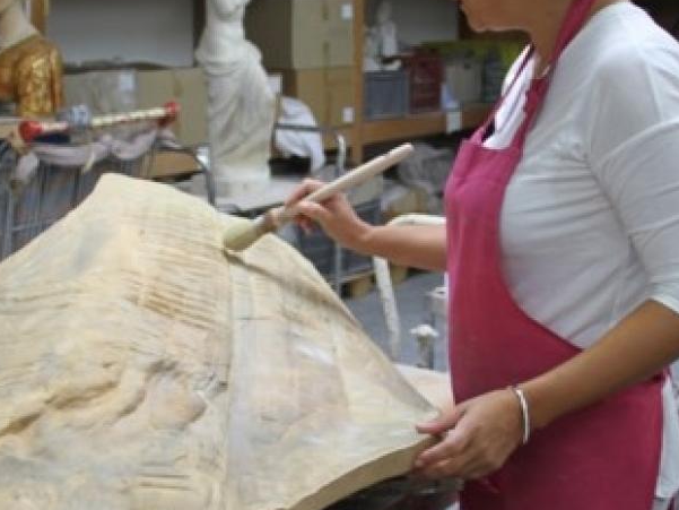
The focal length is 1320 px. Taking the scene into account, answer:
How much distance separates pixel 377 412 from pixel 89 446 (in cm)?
36

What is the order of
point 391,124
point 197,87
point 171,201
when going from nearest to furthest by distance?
point 171,201 < point 197,87 < point 391,124

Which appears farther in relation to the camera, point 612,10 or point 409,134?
point 409,134

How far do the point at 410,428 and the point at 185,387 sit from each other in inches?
10.2

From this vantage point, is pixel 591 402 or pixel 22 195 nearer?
pixel 591 402

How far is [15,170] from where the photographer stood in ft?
11.5

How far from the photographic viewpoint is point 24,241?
12.1 ft

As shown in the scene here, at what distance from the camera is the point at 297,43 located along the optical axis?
18.1 feet

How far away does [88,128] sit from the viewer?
369cm

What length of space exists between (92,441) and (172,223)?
2.05 feet

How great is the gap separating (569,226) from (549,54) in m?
0.21

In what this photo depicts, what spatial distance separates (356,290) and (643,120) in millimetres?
4382

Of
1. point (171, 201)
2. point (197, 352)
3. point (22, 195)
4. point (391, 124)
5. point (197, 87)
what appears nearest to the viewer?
point (197, 352)

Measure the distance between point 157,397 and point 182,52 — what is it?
177 inches

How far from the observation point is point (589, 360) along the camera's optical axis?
144cm

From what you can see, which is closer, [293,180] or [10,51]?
[10,51]

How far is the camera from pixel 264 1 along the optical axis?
555cm

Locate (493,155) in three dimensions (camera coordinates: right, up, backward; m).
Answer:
(0.19, 0.12, -1.58)

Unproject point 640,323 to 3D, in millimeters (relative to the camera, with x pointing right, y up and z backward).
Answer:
(325, -74, -1420)

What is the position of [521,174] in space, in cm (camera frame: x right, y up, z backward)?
(21, 9, -152)

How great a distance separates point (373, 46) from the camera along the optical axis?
637 centimetres

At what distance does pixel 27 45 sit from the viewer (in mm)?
4115

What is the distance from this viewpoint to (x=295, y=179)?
5.43m
